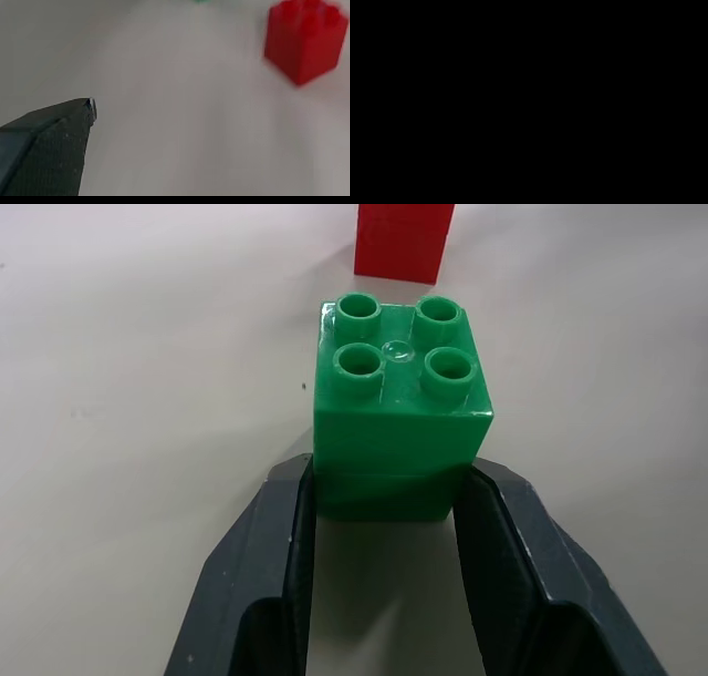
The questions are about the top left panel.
> Along the viewing direction, how far away is the red cube located at [305, 38]?
approx. 231 millimetres
> In this image, is the red cube located at [305, 38] narrower than 27 millimetres?
nope
